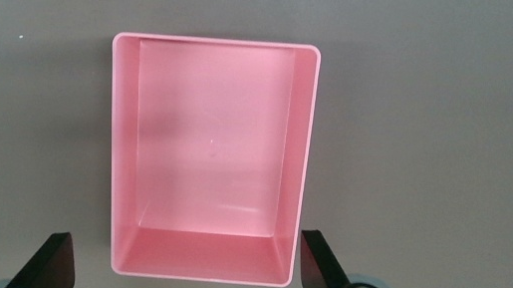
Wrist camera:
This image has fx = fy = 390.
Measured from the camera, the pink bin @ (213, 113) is 562 mm away.
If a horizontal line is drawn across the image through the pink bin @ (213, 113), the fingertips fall below it.
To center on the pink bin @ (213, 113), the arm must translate right.
